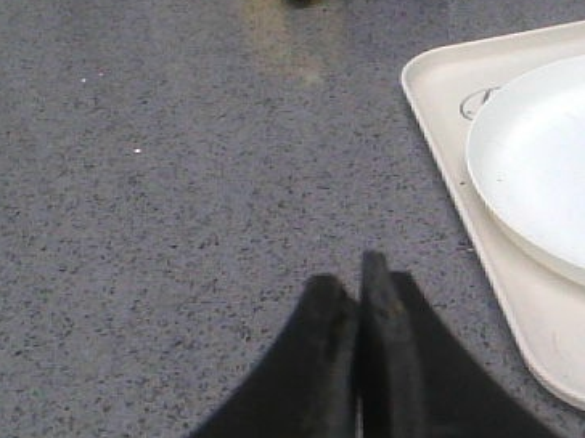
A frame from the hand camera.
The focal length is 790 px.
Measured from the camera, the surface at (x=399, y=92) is forty-six centimetres away.
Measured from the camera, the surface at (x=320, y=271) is thirty-six centimetres away.
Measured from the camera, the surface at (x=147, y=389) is thirty-two centimetres away.
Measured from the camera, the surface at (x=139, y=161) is forty-five centimetres away.
